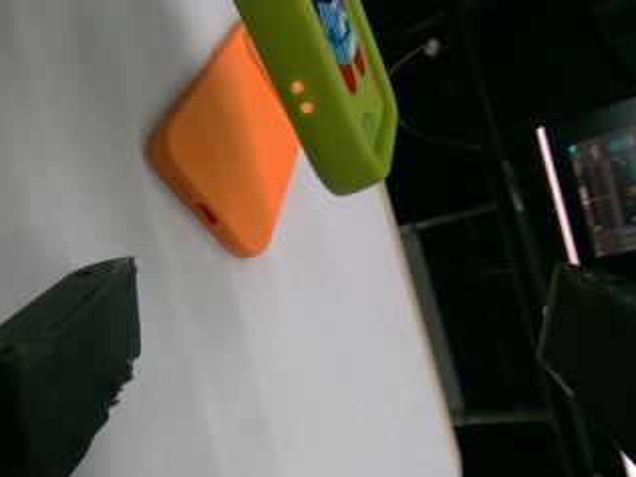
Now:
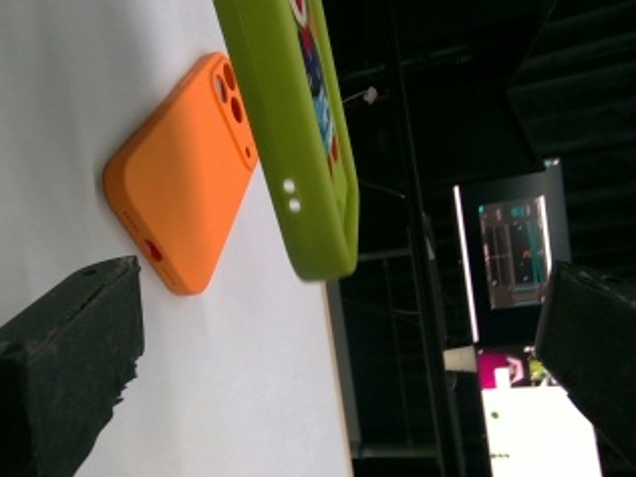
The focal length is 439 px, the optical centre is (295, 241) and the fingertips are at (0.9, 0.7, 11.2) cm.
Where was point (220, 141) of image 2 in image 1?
[264, 102]
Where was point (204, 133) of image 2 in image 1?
[246, 96]
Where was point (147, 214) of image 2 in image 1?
[196, 178]
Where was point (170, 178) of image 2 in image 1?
[215, 141]
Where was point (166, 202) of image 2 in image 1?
[215, 165]
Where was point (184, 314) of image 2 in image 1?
[249, 276]
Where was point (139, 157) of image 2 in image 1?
[181, 123]
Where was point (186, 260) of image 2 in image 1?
[242, 221]
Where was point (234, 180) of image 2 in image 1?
[285, 139]
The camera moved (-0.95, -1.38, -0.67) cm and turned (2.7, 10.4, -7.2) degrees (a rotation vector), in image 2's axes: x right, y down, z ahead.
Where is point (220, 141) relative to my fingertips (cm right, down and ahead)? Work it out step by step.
Same point in image 1: (264, 102)
Lens distortion: small
With the camera's turn undone = (264, 102) rotated by (-2.7, -10.4, 7.2) degrees = (200, 113)
Shift in y = 113 - 141 = -28 px
Pixels from centre = 113 - 241 = -128 px
Depth = (focal length * move down - pixels from centre * move ahead) / shift = (439 * (-1.38) - (-128) * (-0.67)) / (-28) = (-605.82 - 85.76) / (-28) = -691.58 / (-28) = 24.7 cm
Right of the camera = (x - centre x) * depth / focal length = (220 - 295) * 24.7 / 439 = -4.2 cm
Down from the camera = (y - centre y) * depth / focal length = (141 - 241) * 24.7 / 439 = -5.6 cm
Offset = (right, down, depth) - fingertips = (-4.2, -5.6, 24.7) - (0.9, 0.7, 11.2) = (-5.1, -6.3, 13.5) cm
Would the fingertips close on that exact spot? no
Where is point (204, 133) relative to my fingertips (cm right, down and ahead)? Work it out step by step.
Same point in image 1: (246, 96)
Lens distortion: small
With the camera's turn undone = (246, 96) rotated by (-2.7, -10.4, 7.2) degrees = (182, 104)
Shift in y = 104 - 133 = -29 px
Pixels from centre = 104 - 241 = -137 px
Depth = (focal length * move down - pixels from centre * move ahead) / shift = (439 * (-1.38) - (-137) * (-0.67)) / (-29) = (-605.82 - 91.79) / (-29) = -697.61 / (-29) = 24.1 cm
Right of the camera = (x - centre x) * depth / focal length = (204 - 295) * 24.1 / 439 = -5.0 cm
Down from the camera = (y - centre y) * depth / focal length = (133 - 241) * 24.1 / 439 = -5.9 cm
Offset = (right, down, depth) - fingertips = (-5.0, -5.9, 24.1) - (0.9, 0.7, 11.2) = (-5.9, -6.6, 12.9) cm
Would the fingertips close on that exact spot? no
